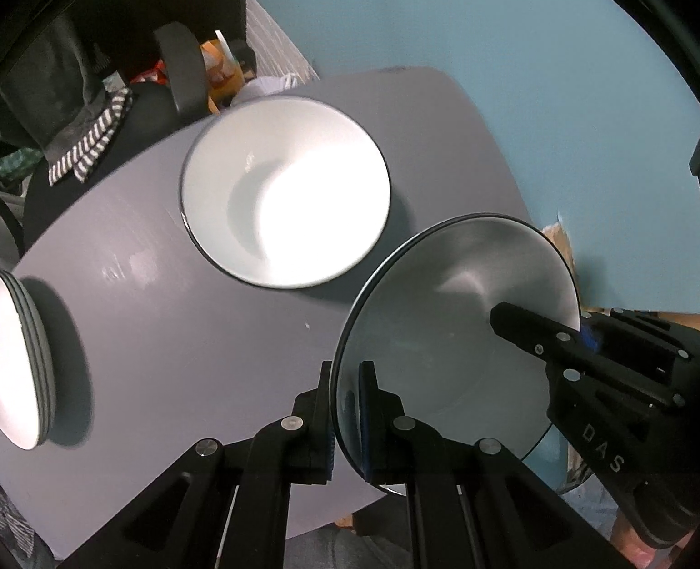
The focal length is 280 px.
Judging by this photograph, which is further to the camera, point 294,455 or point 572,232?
point 572,232

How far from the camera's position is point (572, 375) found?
0.07 m

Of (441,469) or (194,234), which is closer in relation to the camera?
(441,469)

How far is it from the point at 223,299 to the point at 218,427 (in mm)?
102

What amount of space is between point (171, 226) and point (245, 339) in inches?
4.12

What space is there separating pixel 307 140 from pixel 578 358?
0.19 m

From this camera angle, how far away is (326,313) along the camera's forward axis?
20.6 cm

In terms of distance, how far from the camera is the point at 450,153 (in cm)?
24.1

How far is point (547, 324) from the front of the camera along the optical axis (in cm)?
10.3

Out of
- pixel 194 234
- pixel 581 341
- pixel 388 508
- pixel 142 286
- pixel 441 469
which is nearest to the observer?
pixel 441 469

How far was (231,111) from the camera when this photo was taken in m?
0.12

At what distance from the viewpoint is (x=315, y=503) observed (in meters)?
0.19

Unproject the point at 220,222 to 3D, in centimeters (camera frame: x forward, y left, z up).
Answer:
(15.6, 7.9, 3.9)

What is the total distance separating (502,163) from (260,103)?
0.26 m

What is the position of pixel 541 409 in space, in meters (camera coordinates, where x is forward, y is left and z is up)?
(0.107, -0.098, -0.062)

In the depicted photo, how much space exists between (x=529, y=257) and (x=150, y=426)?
0.927ft

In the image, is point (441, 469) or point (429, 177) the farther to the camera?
point (429, 177)

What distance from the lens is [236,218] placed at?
6.67 inches

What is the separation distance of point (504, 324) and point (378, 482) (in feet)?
0.34

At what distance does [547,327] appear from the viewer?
0.10m

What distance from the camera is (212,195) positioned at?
5.73 inches

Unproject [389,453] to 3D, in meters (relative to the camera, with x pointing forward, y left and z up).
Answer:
(0.068, -0.011, -0.048)

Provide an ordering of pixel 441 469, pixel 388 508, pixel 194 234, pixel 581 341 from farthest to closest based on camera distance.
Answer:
pixel 388 508
pixel 194 234
pixel 581 341
pixel 441 469
